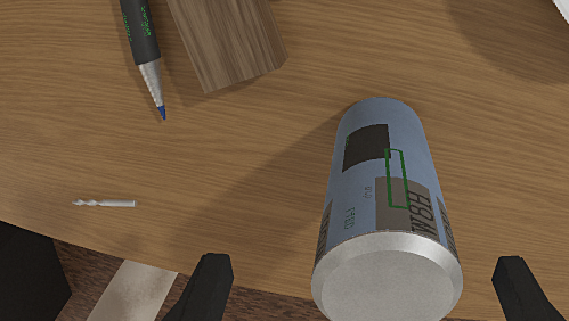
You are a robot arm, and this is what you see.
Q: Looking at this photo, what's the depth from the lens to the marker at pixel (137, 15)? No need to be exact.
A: About 0.22 meters
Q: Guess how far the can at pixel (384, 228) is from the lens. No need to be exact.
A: About 0.12 meters
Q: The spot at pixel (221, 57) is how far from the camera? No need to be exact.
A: About 0.21 meters
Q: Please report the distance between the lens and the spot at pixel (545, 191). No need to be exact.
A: About 0.24 meters
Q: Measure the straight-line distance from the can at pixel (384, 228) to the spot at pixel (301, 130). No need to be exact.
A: About 0.14 meters
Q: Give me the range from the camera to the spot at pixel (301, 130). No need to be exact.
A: About 0.25 meters
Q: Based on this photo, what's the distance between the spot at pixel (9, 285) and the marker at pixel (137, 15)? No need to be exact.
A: About 1.68 meters
